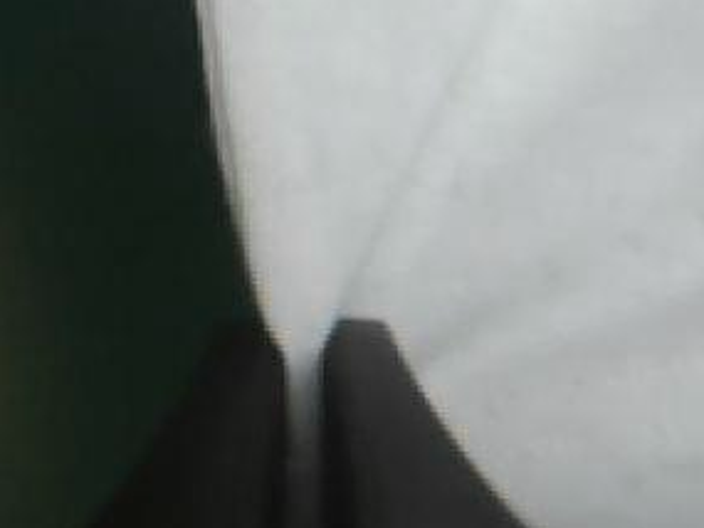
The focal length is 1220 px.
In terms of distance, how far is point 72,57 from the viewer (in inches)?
9.09

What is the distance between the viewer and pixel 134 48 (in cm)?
23.0

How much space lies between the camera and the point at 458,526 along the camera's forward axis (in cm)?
8.4

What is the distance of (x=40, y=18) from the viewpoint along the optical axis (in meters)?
0.229

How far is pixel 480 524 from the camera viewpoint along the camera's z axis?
0.277 feet

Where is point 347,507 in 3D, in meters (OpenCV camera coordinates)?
(0.000, 0.017, 0.091)

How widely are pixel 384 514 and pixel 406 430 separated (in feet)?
0.039

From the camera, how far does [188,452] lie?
0.093 m

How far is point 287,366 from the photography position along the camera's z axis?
4.32 inches

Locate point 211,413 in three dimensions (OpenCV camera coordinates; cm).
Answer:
(-1.1, 1.2, 9.8)

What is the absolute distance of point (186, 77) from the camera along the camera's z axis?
0.231m

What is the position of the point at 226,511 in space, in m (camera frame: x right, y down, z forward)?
(-0.009, 0.016, 0.085)

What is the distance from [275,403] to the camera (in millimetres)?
101

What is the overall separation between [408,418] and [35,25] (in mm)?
158
